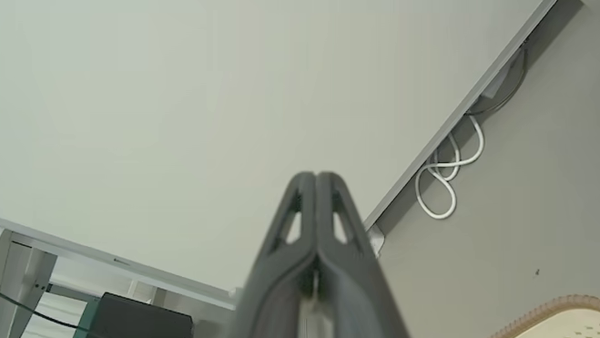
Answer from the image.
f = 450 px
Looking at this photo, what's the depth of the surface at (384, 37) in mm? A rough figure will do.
712 mm
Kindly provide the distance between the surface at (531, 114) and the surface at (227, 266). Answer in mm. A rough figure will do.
689 mm
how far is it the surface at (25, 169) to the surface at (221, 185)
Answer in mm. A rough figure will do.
358 mm
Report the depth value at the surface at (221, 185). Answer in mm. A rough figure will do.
870 mm
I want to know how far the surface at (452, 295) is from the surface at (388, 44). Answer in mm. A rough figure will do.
433 mm
